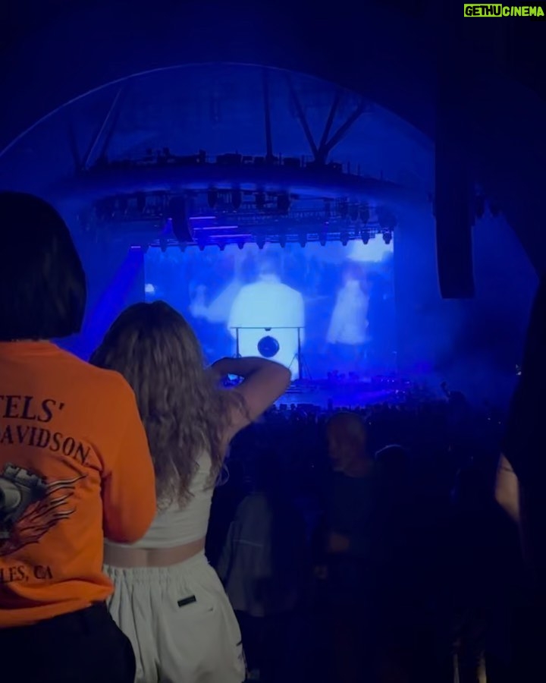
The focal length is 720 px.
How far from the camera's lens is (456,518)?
280cm

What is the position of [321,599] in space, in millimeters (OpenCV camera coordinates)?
(216, 1138, 3170)

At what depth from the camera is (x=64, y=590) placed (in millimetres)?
1370

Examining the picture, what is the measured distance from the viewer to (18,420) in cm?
134

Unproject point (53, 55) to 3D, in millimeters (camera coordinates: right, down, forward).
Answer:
(-1542, -2010, 5051)

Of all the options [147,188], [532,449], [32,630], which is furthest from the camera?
[147,188]

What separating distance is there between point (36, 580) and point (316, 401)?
12601mm

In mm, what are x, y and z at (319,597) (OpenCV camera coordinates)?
(206, 1130, 3176)

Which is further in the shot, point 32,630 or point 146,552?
point 146,552

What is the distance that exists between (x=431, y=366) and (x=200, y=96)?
686 centimetres

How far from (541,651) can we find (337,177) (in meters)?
7.93

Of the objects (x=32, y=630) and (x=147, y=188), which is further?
(x=147, y=188)

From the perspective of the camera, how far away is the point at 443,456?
4363 millimetres

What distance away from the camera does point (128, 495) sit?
1.45 meters

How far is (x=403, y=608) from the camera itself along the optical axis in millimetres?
2893

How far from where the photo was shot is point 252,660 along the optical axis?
3268 millimetres

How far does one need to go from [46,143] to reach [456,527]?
8.16 meters

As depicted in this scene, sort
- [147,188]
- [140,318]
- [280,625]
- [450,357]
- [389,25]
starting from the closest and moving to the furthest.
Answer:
1. [140,318]
2. [280,625]
3. [389,25]
4. [147,188]
5. [450,357]

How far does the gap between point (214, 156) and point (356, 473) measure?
34.1ft

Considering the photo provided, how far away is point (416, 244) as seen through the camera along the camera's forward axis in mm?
13672

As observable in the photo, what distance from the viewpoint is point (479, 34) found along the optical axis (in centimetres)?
424

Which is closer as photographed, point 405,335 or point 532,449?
point 532,449

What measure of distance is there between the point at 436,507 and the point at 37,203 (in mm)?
2074
